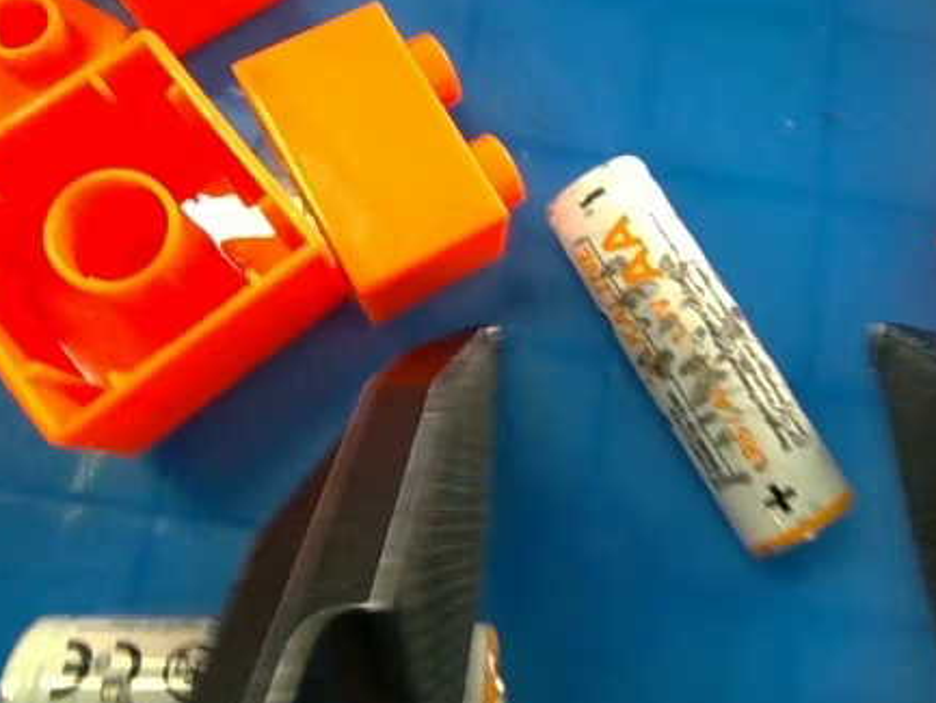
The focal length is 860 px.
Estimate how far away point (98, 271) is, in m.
0.091
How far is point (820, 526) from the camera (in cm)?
9.7
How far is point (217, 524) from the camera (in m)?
0.100
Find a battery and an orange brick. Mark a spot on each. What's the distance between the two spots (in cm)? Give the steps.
Battery: at (727, 401), depth ≈ 9.9 cm
Orange brick: at (409, 204), depth ≈ 9.4 cm
Offset in the image plane ≈ 4.2 cm
Depth offset = 9.9 − 9.4 = 0.5 cm
Straight-line distance = √(offset in the image plane² + depth offset²) = √(4.2² + 0.5²) = 4.2 cm
